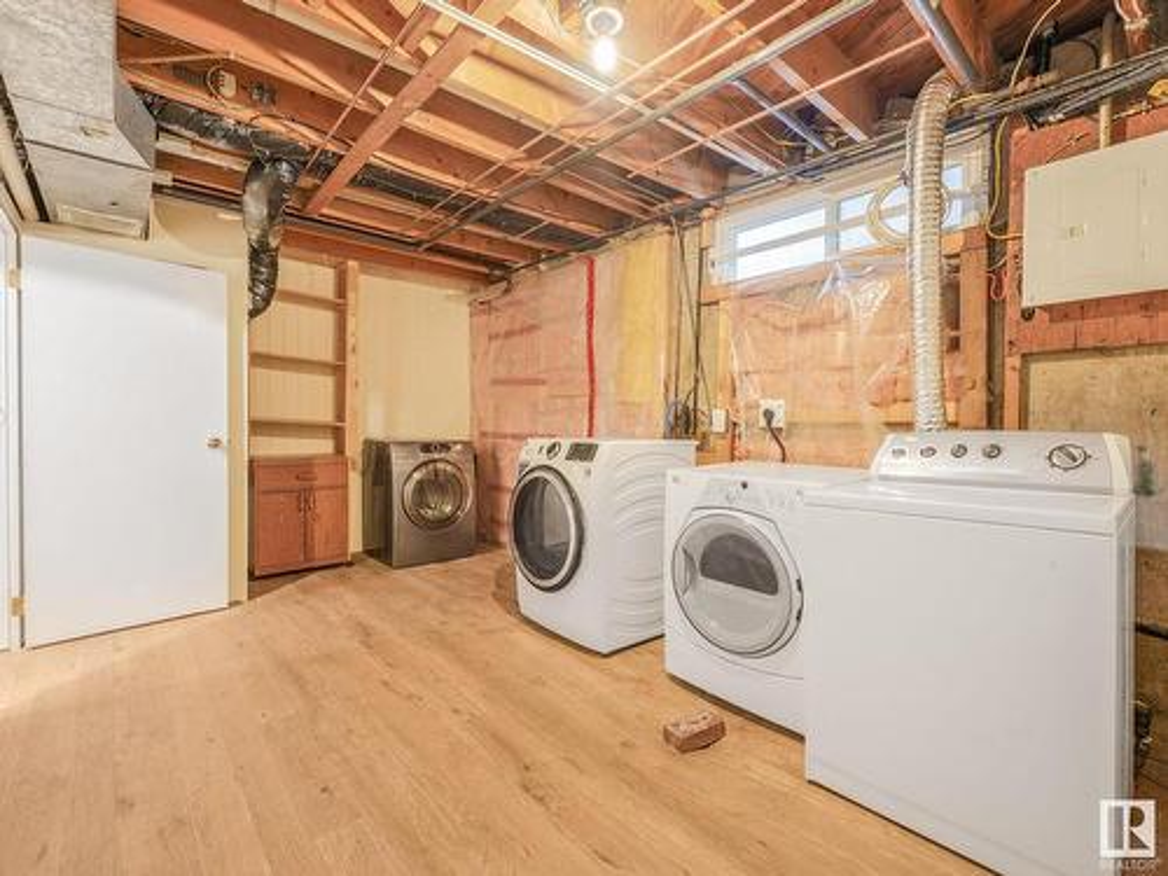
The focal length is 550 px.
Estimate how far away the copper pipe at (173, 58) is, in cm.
186.2
